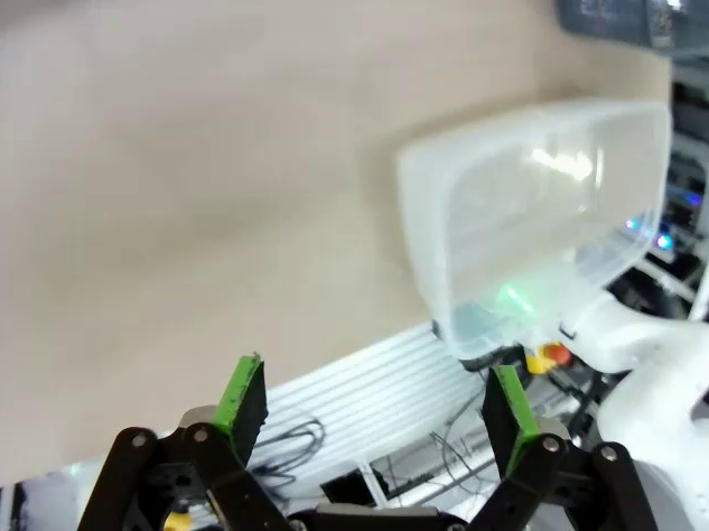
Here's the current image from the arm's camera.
Input: So how far is the spot at column 645, row 444 from the spot at column 479, row 18 in mm? Format: JSON
Output: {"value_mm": 548}
Input: The spot at column 690, row 271 is further than the spot at column 476, row 96 by how much in mm? Format: JSON
Output: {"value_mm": 1083}
Input: Which one is less deep in the scene, the spot at column 479, row 18 or the spot at column 680, row 318? Format: JSON
Output: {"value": "spot at column 479, row 18"}
Input: Compared with the spot at column 645, row 444, is the spot at column 430, row 53 closer to the camera? Format: JSON
Output: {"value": true}
